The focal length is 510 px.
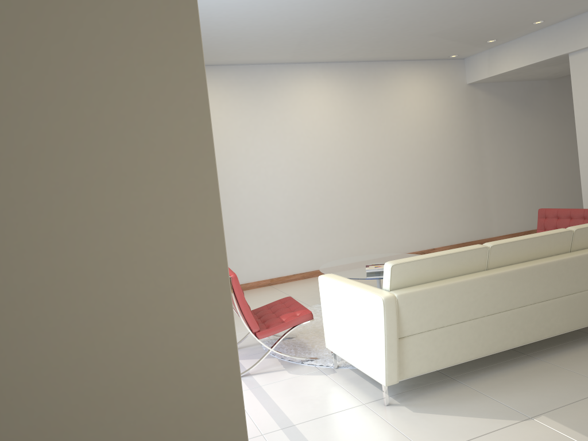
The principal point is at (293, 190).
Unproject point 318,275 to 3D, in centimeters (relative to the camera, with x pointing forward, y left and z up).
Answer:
(760, -36, -127)

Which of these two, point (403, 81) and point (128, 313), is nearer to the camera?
point (128, 313)

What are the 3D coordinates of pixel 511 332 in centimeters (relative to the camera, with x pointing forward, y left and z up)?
(355, -152, -99)

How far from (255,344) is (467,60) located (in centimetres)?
621

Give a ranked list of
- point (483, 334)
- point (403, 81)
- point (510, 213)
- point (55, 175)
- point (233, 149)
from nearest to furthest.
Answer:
point (55, 175), point (483, 334), point (233, 149), point (403, 81), point (510, 213)

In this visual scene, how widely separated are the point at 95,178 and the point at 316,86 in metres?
6.78

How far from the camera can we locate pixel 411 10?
18.3 feet

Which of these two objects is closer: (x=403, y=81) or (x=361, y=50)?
(x=361, y=50)

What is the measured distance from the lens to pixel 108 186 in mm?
1090

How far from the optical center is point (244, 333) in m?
5.16

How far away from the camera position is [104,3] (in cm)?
109

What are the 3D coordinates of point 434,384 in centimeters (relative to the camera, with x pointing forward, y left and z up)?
(349, -97, -133)

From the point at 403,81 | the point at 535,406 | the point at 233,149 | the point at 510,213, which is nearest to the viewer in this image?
the point at 535,406

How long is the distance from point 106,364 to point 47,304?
0.18 meters

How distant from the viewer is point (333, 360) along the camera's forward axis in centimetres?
396

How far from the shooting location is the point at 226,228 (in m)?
7.12

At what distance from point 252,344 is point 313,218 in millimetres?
3062

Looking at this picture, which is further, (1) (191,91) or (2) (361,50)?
(2) (361,50)

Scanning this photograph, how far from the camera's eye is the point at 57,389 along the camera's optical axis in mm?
1049

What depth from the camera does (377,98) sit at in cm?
802

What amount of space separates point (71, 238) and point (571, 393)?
323 centimetres

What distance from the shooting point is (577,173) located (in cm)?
955

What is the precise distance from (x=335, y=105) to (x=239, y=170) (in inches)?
71.7
